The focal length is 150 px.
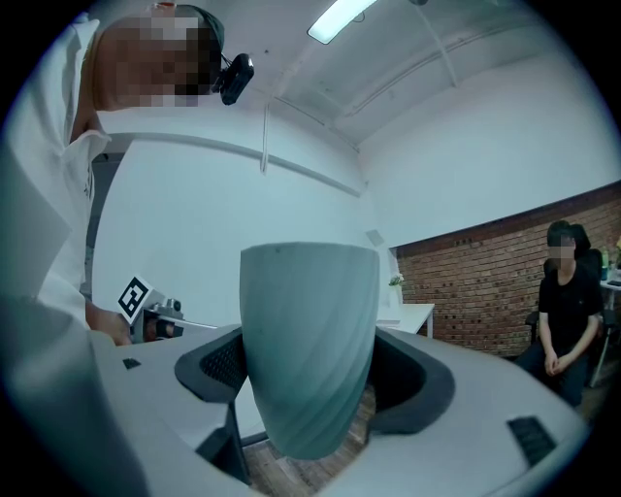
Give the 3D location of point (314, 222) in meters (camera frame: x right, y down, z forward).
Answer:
(0.034, -0.226, 1.210)

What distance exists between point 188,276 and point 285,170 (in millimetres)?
1039

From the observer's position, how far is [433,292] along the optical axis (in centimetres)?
127.0

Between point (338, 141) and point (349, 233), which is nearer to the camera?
point (349, 233)

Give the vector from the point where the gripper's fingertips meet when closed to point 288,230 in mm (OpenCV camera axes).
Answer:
(-153, -193, 941)

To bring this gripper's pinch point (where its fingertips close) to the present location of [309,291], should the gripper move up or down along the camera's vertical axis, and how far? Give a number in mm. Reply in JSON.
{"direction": "up", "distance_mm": 35}

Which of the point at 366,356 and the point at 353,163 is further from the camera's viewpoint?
the point at 353,163

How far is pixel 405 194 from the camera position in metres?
1.420

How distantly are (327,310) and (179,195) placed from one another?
3.352 feet

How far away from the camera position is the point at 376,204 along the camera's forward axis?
67.62 inches

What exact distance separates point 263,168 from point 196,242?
2.326 ft

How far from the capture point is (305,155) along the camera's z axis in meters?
1.238

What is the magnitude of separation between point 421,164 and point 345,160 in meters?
0.890

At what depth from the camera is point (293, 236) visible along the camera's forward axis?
3.487 ft

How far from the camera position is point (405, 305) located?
1.319 meters

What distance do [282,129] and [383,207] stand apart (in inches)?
55.21

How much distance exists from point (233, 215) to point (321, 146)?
1.261m

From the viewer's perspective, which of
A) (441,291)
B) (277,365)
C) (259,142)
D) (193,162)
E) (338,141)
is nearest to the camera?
(277,365)

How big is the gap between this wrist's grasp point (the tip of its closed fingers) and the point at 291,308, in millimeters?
52

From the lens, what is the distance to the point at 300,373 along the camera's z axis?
62mm

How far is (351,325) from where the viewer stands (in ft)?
0.218

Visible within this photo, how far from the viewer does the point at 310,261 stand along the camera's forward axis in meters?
0.063

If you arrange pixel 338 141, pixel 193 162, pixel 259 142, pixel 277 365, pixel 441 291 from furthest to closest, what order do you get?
pixel 338 141, pixel 441 291, pixel 259 142, pixel 193 162, pixel 277 365

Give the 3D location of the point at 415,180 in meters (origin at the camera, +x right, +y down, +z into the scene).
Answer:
(1.146, -0.762, 1.307)

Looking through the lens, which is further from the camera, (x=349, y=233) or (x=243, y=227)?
(x=349, y=233)

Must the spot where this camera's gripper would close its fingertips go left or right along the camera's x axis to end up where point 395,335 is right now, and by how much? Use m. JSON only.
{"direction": "right", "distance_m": 0.060}

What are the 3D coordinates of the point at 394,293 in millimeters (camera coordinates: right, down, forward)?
(826, 433, 1298)
